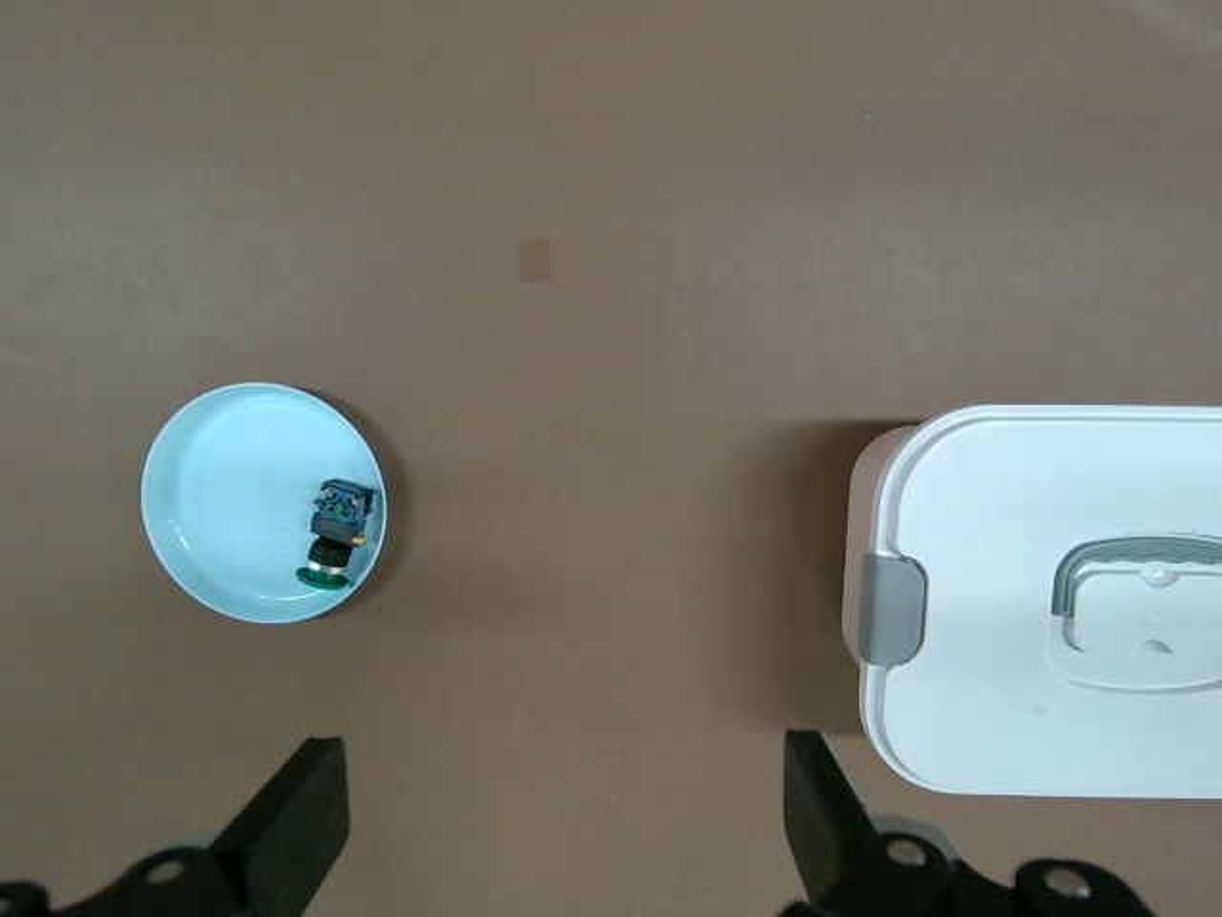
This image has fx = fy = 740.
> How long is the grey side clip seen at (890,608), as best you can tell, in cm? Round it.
7 centimeters
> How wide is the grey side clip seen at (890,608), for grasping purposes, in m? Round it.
0.04 meters
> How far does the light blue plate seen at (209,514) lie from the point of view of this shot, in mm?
574 millimeters
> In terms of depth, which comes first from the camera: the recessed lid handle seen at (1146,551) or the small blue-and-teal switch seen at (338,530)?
the recessed lid handle
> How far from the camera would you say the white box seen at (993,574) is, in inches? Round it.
17 inches
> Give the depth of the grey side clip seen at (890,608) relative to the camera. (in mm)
425 millimeters
